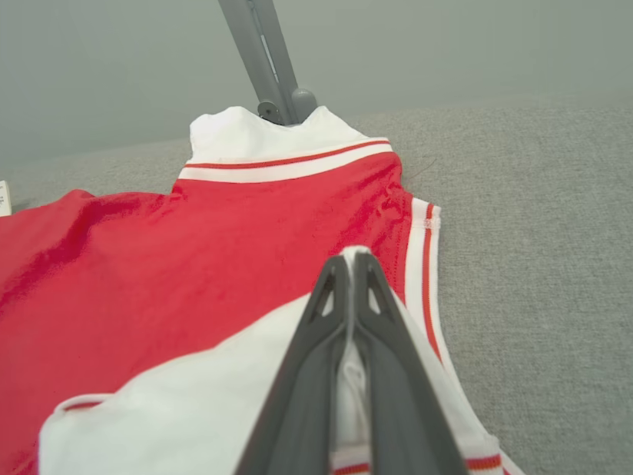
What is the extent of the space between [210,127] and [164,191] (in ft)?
0.210

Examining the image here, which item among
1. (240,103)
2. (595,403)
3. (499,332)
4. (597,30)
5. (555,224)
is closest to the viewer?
(595,403)

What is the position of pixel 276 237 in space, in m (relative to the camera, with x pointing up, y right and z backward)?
(0.000, -0.024, -0.231)

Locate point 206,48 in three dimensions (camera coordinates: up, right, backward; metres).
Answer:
(0.292, -0.170, -0.587)

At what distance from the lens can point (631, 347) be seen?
159mm

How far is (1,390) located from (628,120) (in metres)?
0.440

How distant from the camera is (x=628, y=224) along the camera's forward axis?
0.199m

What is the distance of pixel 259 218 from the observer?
0.803 ft

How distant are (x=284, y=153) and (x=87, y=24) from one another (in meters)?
0.513

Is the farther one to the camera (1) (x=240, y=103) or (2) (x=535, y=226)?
(1) (x=240, y=103)

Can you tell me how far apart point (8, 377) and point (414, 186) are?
270 mm

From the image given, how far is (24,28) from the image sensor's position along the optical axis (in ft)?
1.948

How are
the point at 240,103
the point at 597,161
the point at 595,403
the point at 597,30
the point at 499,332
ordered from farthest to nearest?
the point at 240,103 > the point at 597,30 > the point at 597,161 > the point at 499,332 > the point at 595,403

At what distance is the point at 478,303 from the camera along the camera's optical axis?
0.615ft

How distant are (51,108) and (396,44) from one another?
0.630m

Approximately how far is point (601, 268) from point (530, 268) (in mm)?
35

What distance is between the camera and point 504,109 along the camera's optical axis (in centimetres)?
30.3

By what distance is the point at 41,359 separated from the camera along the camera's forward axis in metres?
0.219

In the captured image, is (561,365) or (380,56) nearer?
(561,365)

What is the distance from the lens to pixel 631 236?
0.637 ft

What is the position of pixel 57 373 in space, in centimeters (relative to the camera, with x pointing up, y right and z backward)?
(-7.5, -14.1, -21.0)

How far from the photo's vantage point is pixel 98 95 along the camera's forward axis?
672mm

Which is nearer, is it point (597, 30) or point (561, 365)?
point (561, 365)
